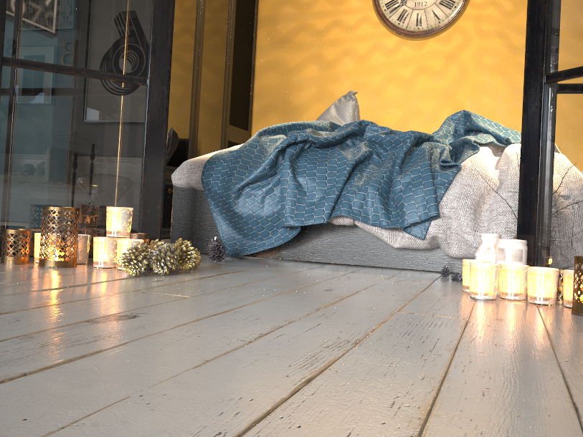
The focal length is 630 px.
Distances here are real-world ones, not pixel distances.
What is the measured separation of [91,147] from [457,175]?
135cm

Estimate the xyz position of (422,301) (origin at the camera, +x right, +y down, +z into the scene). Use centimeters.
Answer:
(34, 21, 163)

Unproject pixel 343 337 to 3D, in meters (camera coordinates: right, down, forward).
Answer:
(0.09, 0.21, 1.11)

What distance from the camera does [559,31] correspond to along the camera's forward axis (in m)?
1.86

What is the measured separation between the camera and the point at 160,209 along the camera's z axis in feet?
7.73

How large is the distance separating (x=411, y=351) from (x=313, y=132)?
179 cm

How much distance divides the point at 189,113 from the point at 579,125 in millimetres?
2806

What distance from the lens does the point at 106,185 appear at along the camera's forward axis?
7.46ft

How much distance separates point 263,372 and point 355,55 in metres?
4.30

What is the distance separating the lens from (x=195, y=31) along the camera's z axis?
13.6 feet

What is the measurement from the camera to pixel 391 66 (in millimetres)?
4760

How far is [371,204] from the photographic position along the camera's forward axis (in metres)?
2.49

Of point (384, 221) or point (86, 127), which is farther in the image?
point (384, 221)

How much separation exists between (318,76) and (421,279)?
306 centimetres

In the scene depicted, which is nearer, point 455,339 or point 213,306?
point 455,339

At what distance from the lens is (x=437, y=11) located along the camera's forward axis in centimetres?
461

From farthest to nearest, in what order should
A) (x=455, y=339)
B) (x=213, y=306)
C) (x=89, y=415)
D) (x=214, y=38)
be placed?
(x=214, y=38)
(x=213, y=306)
(x=455, y=339)
(x=89, y=415)

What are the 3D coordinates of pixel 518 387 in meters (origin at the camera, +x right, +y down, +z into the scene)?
(0.29, 0.22, 0.82)

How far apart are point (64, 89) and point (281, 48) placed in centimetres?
308

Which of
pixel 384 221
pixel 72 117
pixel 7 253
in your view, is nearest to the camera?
pixel 7 253

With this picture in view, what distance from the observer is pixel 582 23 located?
1786 millimetres

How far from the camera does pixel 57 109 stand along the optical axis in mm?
2193

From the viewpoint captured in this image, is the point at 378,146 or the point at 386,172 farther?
the point at 378,146
